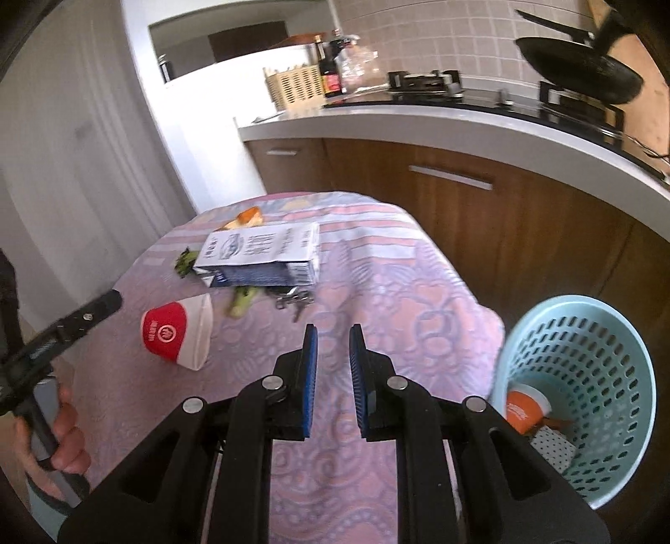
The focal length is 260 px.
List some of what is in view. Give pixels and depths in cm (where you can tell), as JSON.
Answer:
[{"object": "orange cup", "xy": [523, 408], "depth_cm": 28.0}, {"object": "light blue perforated basket", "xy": [586, 376]}, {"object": "black pan", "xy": [582, 70]}, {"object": "white counter", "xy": [418, 121], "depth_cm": 32.0}]

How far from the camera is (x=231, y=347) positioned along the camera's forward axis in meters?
0.23

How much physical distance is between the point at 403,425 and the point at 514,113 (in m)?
0.43

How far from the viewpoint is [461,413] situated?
64 mm

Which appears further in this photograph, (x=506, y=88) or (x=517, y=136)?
(x=506, y=88)

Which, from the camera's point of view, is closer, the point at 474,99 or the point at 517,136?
the point at 517,136

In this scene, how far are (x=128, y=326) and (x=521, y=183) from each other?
0.59 metres

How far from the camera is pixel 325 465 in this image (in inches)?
5.67

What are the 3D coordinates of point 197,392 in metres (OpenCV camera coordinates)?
(-0.131, 0.115, 0.203)

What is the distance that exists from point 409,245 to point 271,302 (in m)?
0.16

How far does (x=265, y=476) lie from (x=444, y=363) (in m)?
0.18

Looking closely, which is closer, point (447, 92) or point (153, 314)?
point (153, 314)

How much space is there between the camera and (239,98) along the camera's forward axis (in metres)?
0.66

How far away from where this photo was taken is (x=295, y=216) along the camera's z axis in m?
0.37

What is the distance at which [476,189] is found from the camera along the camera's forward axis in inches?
13.21

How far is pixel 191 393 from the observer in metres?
0.20

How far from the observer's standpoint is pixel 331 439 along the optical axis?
0.16 metres

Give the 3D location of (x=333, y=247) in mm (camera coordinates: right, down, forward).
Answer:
(-1, -30, 307)
